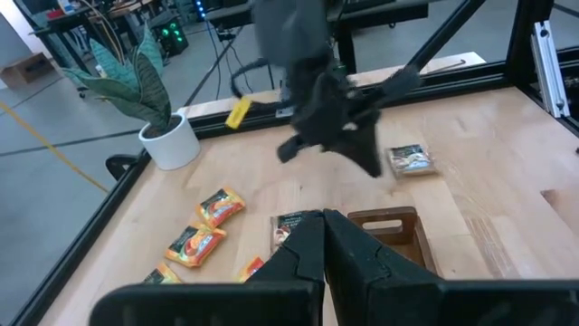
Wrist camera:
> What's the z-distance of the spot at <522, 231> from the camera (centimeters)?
31.3
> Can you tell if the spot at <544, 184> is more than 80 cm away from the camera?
No
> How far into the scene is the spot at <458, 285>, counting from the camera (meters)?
0.035
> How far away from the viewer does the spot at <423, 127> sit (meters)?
0.490
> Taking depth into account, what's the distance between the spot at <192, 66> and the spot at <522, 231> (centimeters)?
423.7
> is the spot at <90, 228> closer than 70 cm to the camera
Yes
